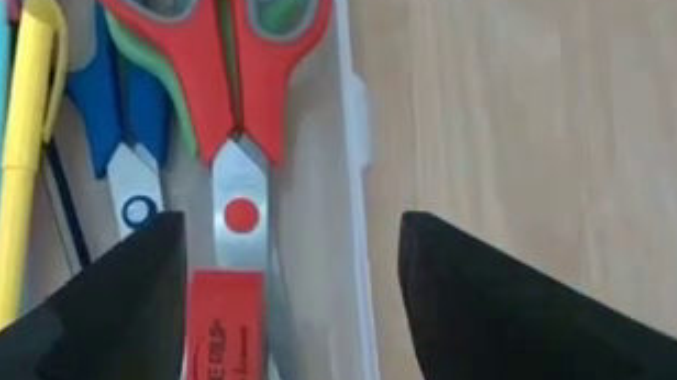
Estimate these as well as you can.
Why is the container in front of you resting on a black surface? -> It isn't; the surface is light wood-coloured.
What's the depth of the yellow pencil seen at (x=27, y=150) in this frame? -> roughly 212 millimeters
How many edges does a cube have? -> A cube has twelve edges.
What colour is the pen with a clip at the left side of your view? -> Yellow
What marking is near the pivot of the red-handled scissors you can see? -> A round red dot
